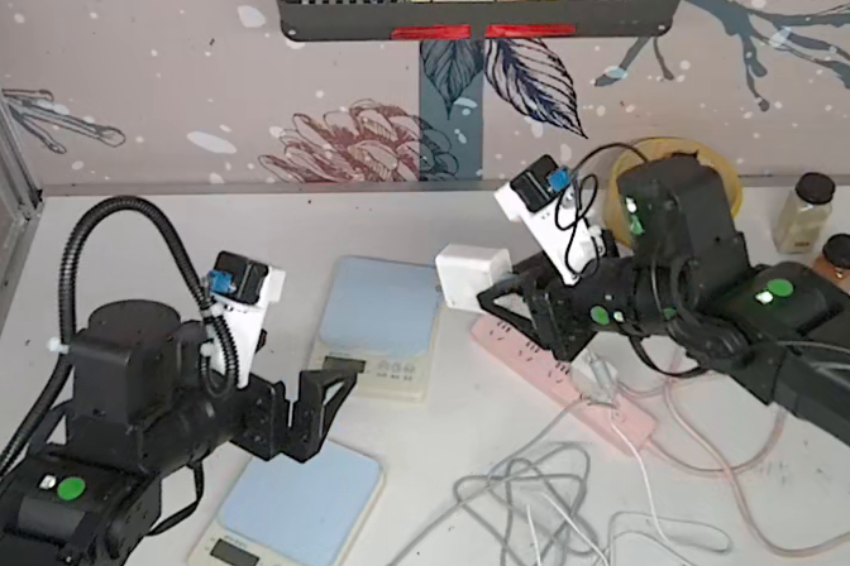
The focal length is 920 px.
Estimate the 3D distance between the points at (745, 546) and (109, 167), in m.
0.916
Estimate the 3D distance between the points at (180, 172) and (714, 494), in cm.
79.3
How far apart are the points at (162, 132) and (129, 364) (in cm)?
72.8
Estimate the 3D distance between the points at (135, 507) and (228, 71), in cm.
72.0
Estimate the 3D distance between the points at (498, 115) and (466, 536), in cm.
54.8
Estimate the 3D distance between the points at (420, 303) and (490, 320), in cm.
8.5
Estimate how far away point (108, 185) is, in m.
1.273
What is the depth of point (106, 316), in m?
0.588
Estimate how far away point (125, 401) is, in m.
0.560
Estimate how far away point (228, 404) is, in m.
0.657
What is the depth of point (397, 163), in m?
1.255
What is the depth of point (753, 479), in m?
0.960
